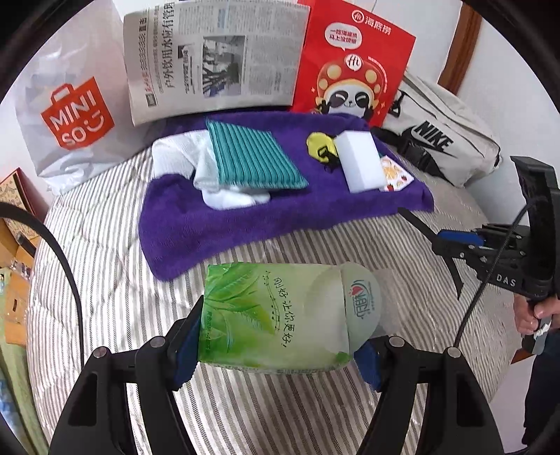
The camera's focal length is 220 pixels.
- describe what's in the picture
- A black gripper holds a green and white packet over a striped cover, with a purple cloth, a folded green cloth, a white block, a newspaper and several bags behind it, and a hand holding another black device at the right.
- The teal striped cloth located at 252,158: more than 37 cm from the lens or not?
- no
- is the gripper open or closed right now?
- partly open, holding a packet
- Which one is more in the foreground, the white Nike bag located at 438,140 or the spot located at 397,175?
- the spot located at 397,175
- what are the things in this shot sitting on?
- They're on a bed or similar soft surface with a striped cover.
